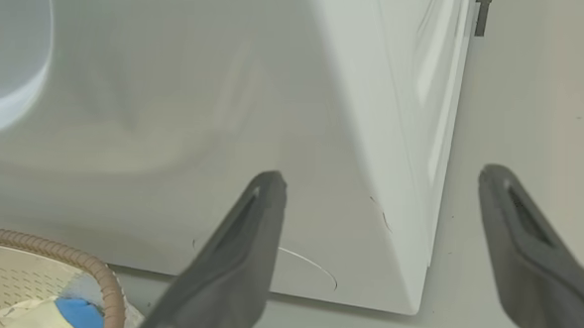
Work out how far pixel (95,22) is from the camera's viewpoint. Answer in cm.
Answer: It's about 20.8 cm away.
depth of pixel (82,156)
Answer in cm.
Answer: It's about 31.6 cm away.
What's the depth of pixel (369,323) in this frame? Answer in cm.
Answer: It's roughly 43.1 cm from the lens.
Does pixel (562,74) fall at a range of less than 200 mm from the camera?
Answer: Nope
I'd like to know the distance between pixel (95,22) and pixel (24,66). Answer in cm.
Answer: Close to 10.6 cm.
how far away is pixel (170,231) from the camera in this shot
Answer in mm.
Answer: Close to 386 mm.
